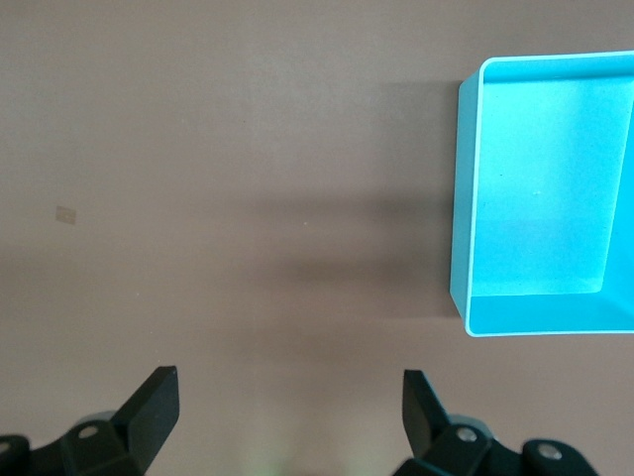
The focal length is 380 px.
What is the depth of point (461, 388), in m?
0.608
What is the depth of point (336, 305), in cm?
58.0
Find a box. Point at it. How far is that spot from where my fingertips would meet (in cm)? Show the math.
Where the fingertips would meet: pixel (294, 379), depth ≈ 16.4 cm
Box: pixel (542, 247), depth ≈ 54.4 cm
Forward = object depth - fingertip depth = 54.4 - 16.4 = 38.0 cm
Right of the fingertips ≈ 32.9 cm
Down from the fingertips ≈ -4.9 cm
Distance = √(forward² + right² + down²) = √(38.0² + 32.9² + (-4.9)²) = 50.5 cm
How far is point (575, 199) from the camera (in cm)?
52.6
